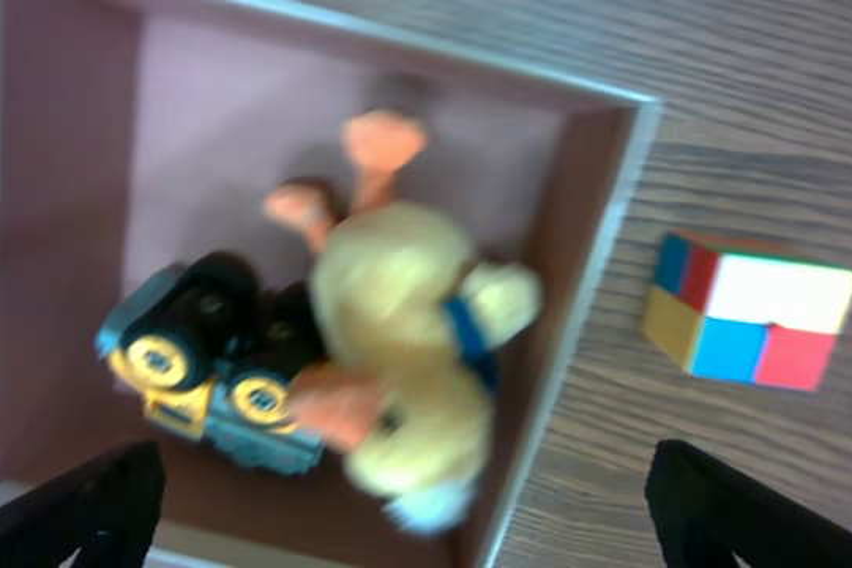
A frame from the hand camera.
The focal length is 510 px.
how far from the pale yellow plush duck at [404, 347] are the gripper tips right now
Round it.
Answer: 0.09 m.
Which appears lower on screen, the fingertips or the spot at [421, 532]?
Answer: The spot at [421, 532].
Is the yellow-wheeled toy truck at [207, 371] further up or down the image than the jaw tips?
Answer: Up.
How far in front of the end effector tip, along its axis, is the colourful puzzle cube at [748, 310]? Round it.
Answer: 0.10 m.
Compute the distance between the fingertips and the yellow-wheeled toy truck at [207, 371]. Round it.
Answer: 0.13 m.
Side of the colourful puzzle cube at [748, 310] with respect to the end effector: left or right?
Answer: Right.
